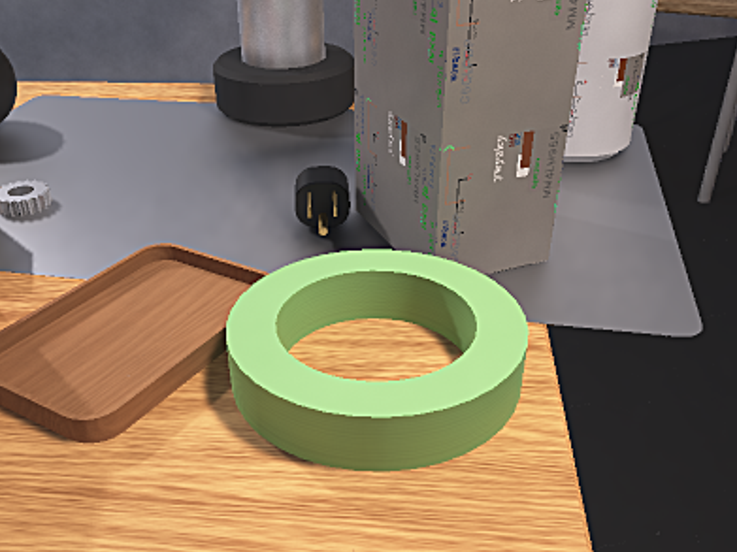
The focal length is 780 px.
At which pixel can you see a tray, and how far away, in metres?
(114, 341), 0.320 metres

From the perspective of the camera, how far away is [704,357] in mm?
1430

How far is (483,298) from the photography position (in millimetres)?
310

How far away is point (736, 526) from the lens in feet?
3.552

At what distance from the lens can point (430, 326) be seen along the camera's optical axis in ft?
1.095

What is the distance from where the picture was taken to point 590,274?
1.232 feet

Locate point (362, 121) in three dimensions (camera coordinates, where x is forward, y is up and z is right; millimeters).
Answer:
(401, 77, -3)

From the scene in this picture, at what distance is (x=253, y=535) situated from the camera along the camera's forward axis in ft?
0.772

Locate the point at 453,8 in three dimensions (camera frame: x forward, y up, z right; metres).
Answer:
(0.304, 0.100, 0.031)

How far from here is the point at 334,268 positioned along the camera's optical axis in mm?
331

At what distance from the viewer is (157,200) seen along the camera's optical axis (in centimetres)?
44.9
